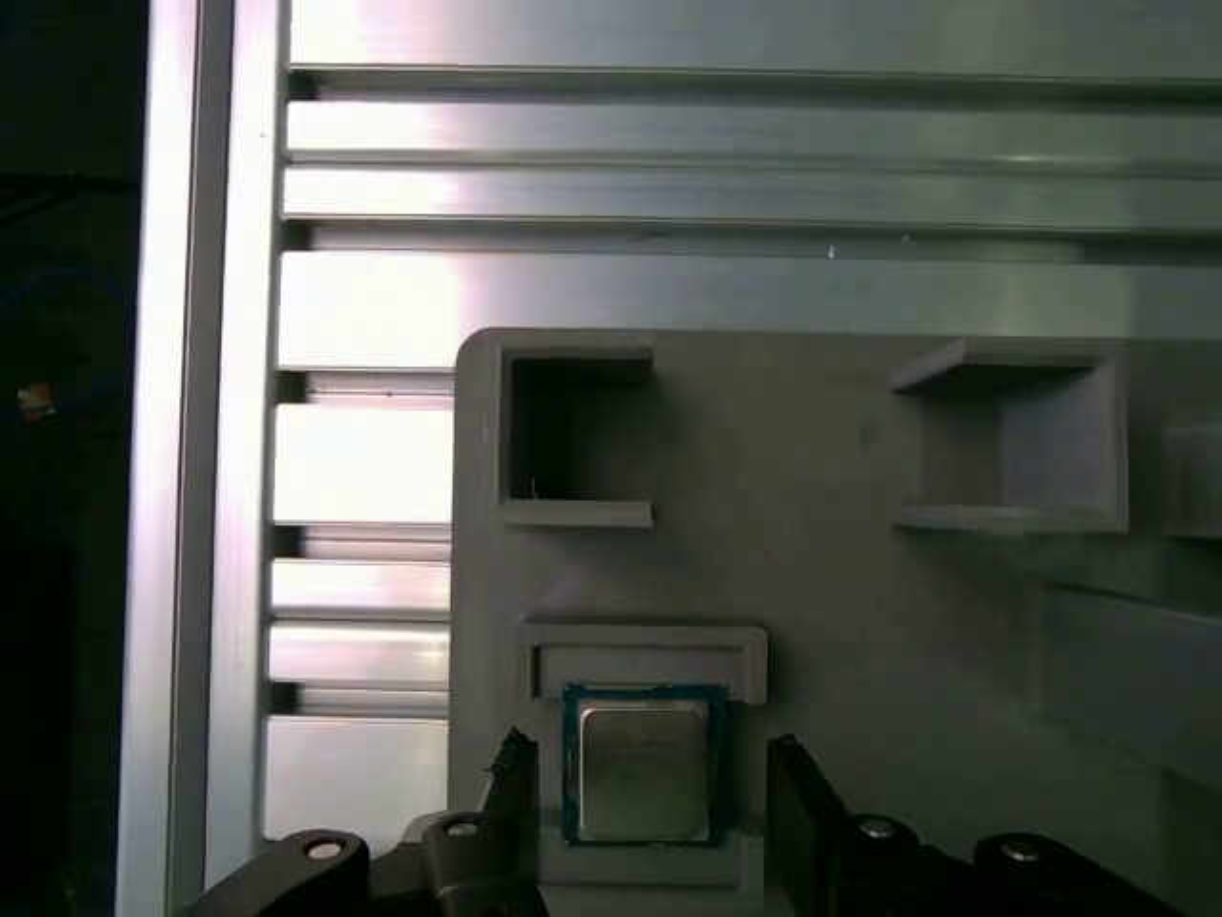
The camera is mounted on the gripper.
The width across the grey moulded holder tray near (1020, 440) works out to 4.7 cm.
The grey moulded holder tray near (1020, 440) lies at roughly 17.7 cm from the camera.
